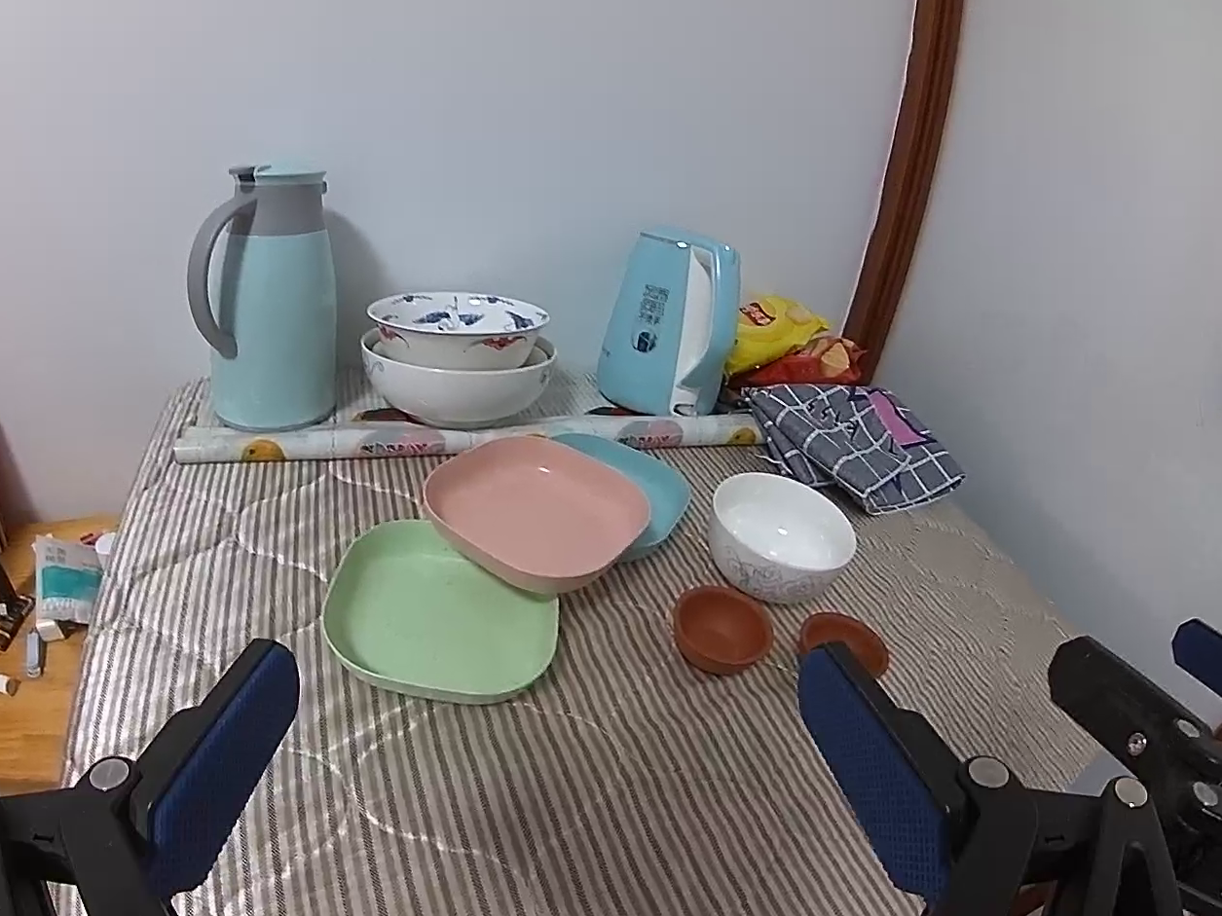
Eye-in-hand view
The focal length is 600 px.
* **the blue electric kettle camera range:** 61.2cm
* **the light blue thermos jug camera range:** 46.1cm
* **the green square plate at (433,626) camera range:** 36.8cm
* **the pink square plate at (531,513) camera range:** 43.4cm
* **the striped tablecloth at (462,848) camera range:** 25.2cm
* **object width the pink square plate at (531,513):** 14.0cm
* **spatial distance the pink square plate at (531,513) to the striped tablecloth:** 24.2cm
